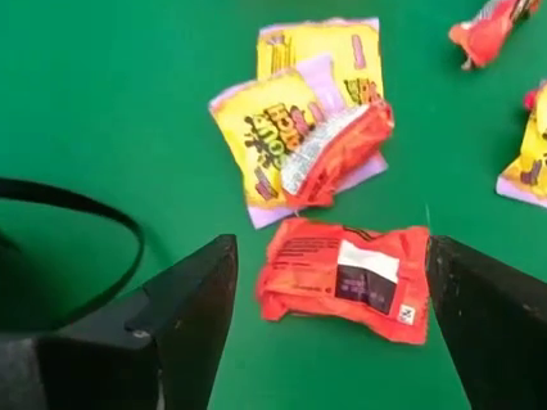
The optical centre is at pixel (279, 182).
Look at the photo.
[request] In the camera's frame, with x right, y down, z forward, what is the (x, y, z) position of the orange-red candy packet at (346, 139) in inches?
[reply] (1.3, -0.9, 8.4)
